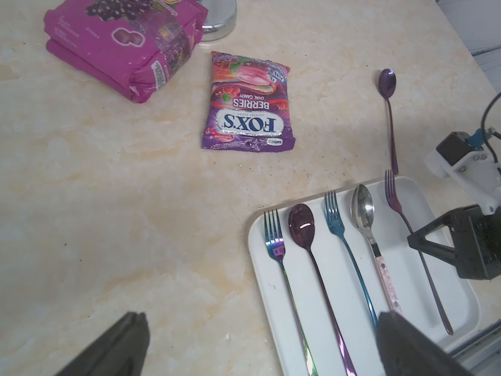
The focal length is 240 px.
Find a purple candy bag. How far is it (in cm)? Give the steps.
Location: (249, 125)
Endpoints: (247, 151), (257, 59)
Size in pixels = √((257 − 247)² + (151 − 59)²) = 93 px
True size ≈ 13.6 cm
Depth = focal length × true size ÷ size in pixels = 240 × 13.6 ÷ 93 = 35.1 cm
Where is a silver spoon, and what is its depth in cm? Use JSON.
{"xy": [361, 207], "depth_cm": 34.1}
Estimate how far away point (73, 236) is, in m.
0.258
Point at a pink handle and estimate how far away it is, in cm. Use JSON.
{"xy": [380, 264], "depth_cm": 32.8}
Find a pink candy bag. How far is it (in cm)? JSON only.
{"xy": [125, 30], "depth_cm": 29.3}
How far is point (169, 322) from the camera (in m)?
0.252
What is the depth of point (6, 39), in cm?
31.7
